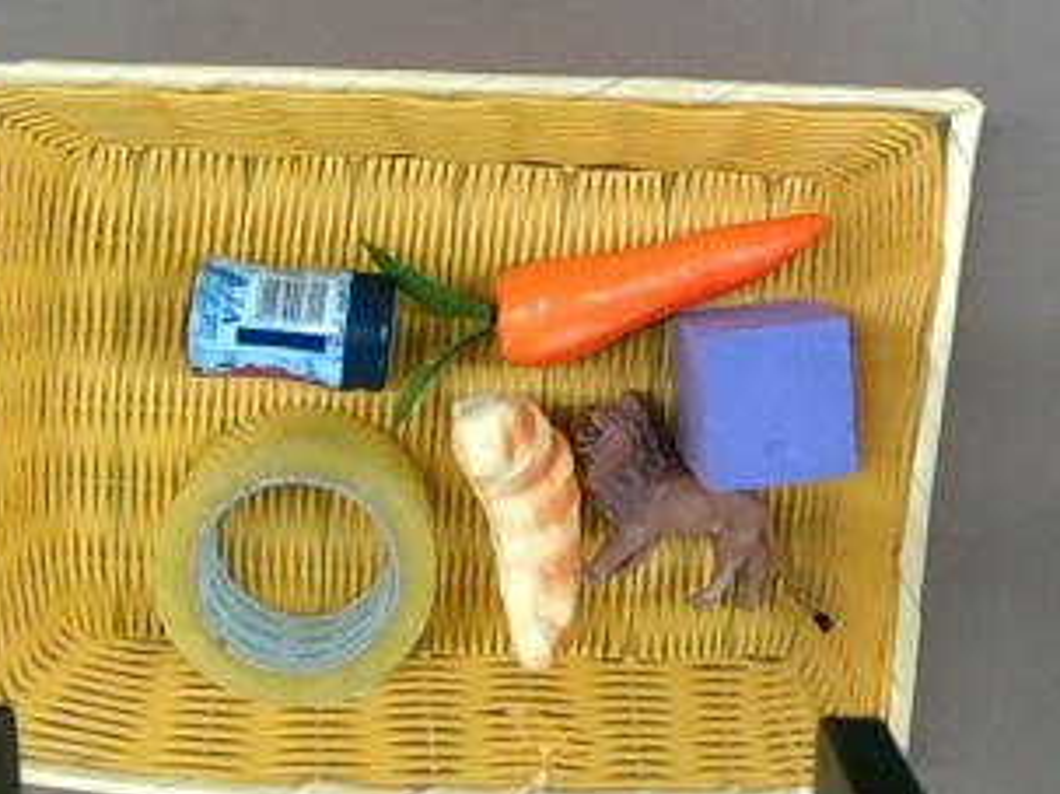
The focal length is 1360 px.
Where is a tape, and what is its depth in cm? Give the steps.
Position in the image: (267, 652)
Endpoints: (293, 410), (293, 701)
Size in pixels = 701 - 410 = 291 px
Actual size ~ 11.4 cm
Depth = focal length * actual size / size in pixels = 1360 * 11.4 / 291 = 53.3 cm
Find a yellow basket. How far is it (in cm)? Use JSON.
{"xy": [78, 187], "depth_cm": 54.3}
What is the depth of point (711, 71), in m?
0.549
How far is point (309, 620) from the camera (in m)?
0.560
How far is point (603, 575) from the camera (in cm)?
54.4
